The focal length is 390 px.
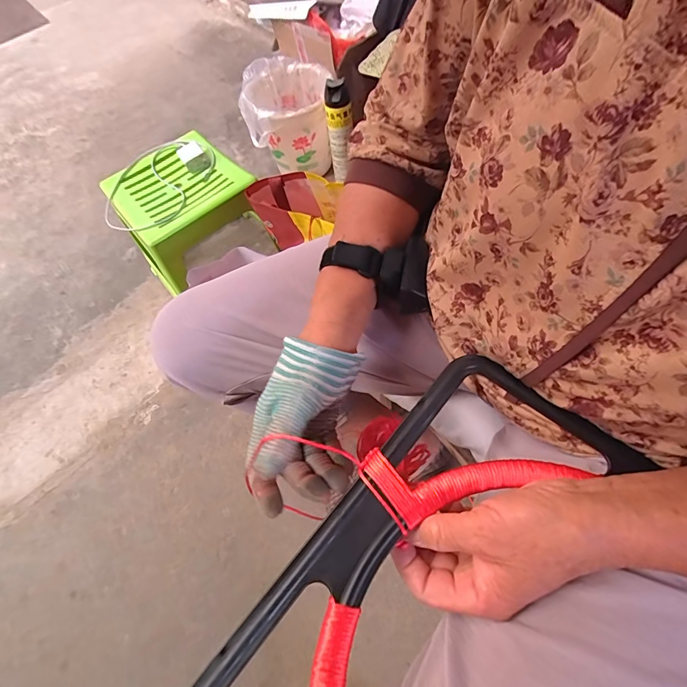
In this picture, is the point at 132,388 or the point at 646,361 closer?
the point at 646,361

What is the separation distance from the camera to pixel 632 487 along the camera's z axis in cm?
22.9

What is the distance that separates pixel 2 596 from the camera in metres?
0.698

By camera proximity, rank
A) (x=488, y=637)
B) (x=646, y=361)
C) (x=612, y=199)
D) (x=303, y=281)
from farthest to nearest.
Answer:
(x=303, y=281) > (x=488, y=637) > (x=646, y=361) > (x=612, y=199)

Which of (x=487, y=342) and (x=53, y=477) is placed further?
(x=53, y=477)

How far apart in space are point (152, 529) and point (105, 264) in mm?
722

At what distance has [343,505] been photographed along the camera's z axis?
260 millimetres

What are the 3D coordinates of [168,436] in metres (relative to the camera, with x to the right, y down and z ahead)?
(-0.369, 0.195, 0.815)

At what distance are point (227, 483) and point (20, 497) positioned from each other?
0.430 meters

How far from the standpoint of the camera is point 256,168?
1.192m

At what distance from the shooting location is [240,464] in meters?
0.779

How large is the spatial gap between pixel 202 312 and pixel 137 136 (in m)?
1.209

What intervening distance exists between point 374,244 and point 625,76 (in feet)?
0.667

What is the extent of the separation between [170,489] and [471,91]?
80.5 cm

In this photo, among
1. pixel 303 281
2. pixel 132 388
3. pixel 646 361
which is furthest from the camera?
pixel 132 388

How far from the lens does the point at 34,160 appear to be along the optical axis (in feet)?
4.183

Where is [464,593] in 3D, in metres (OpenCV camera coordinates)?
(0.074, 0.153, 0.237)

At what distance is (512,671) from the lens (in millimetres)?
217

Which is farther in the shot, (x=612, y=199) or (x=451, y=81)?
(x=451, y=81)

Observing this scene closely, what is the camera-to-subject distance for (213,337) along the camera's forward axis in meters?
0.414

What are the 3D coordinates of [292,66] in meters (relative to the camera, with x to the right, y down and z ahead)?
(-0.133, -0.725, 1.015)

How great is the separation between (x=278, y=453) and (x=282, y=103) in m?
1.090

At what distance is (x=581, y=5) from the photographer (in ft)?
0.553
